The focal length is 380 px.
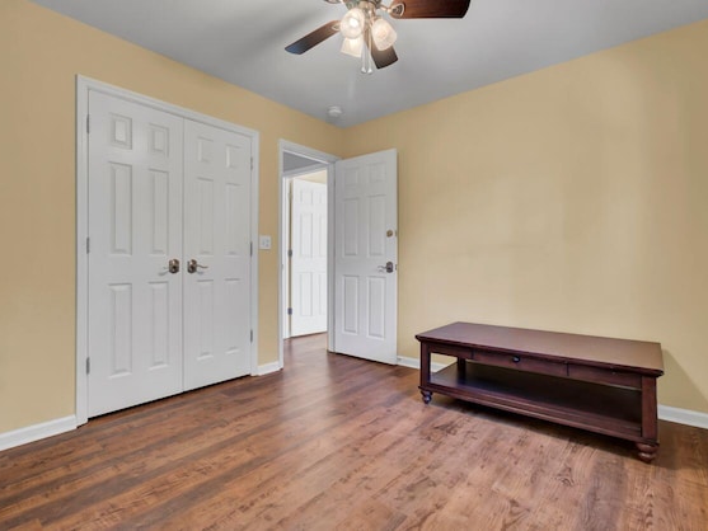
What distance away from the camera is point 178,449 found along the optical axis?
1.94 m

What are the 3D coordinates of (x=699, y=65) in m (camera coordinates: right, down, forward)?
(2.02, -1.17, 2.25)

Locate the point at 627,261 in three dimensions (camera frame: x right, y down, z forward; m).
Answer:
(1.75, -0.03, 2.45)

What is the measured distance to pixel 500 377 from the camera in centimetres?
264

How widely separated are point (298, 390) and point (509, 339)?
154cm

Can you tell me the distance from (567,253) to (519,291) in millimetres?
426

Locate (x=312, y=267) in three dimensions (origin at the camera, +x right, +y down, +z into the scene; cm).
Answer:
(-57, 3, 506)

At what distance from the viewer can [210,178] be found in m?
2.85

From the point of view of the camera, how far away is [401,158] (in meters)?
3.53

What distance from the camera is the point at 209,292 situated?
9.36 feet

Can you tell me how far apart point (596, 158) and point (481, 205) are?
0.82 metres

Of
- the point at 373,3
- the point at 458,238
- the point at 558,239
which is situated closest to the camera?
the point at 373,3

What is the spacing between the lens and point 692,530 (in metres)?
1.38

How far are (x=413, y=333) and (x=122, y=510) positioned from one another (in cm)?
249

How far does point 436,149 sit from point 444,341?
1733mm

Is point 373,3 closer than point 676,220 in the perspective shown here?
Yes

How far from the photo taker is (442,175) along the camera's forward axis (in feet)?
10.8

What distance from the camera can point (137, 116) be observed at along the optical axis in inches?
96.4

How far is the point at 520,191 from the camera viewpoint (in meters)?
2.87

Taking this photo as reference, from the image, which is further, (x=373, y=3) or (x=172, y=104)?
(x=172, y=104)

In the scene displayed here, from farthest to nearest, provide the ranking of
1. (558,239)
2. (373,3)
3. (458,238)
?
(458,238) > (558,239) > (373,3)

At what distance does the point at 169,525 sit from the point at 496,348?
1843 millimetres

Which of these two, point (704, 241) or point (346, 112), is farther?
point (346, 112)
